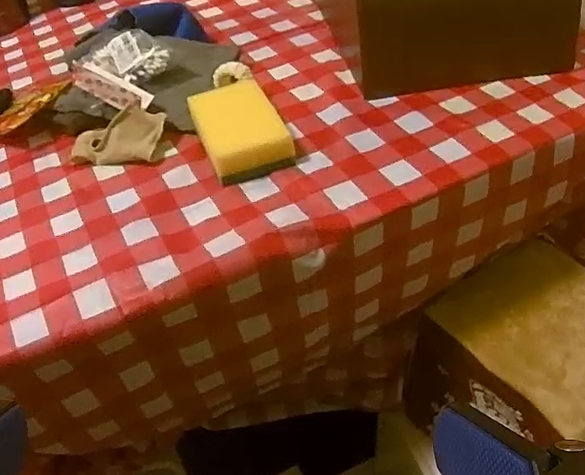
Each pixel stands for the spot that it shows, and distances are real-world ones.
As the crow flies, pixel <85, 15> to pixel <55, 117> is 0.35 m.
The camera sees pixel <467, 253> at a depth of 0.59 m.
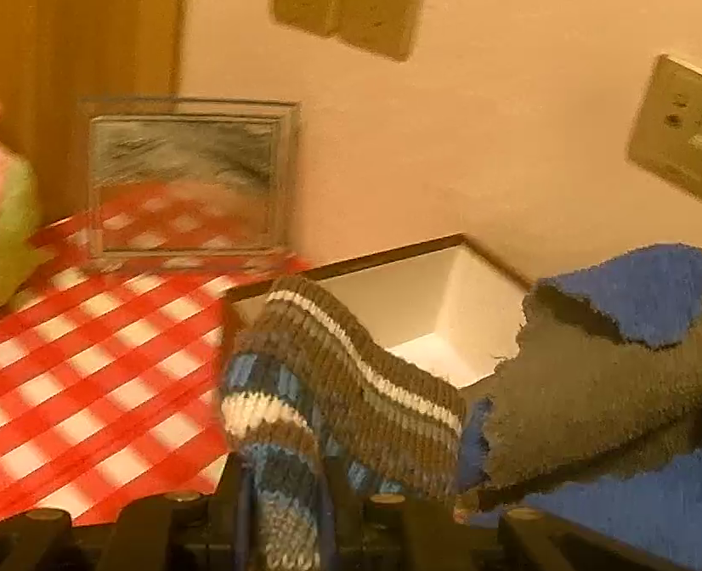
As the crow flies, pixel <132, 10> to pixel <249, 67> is 0.15 m.
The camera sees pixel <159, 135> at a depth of 0.57 m.
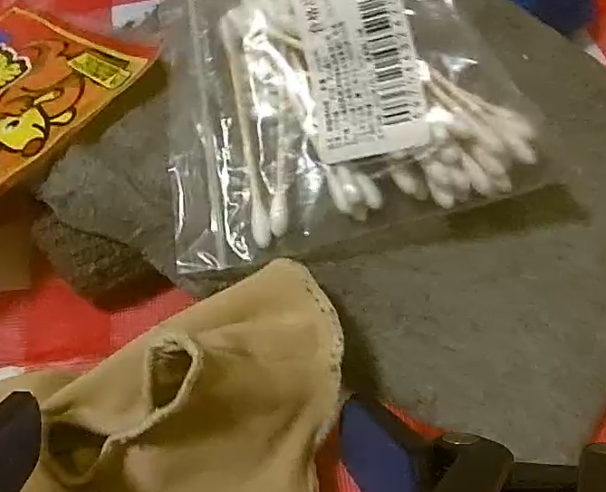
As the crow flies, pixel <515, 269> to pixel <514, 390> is 0.03 m.
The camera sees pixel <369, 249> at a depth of 0.18 m.
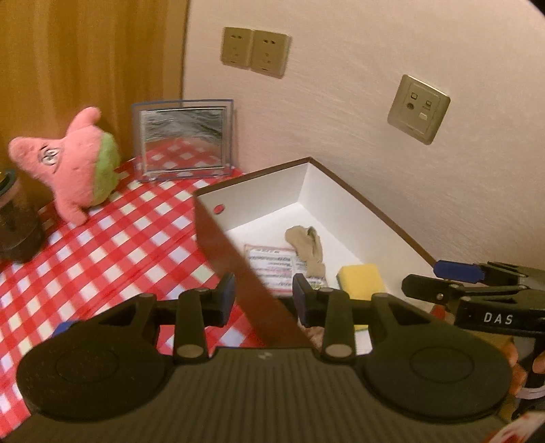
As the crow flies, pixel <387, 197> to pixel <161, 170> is 0.47 m.
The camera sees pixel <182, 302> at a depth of 0.09 m.
